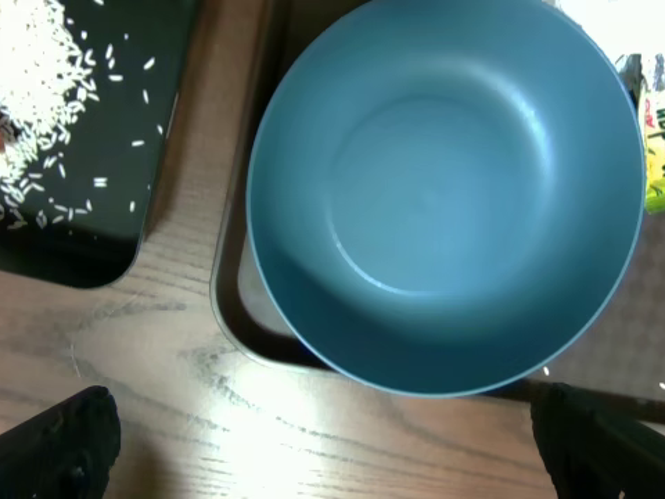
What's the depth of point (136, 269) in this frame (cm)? Approx. 25.8 cm.
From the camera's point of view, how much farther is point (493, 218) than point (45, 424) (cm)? Approx. 20.2 cm.
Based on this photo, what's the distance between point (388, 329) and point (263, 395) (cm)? Approx. 9.0 cm.
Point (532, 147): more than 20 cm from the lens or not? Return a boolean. True
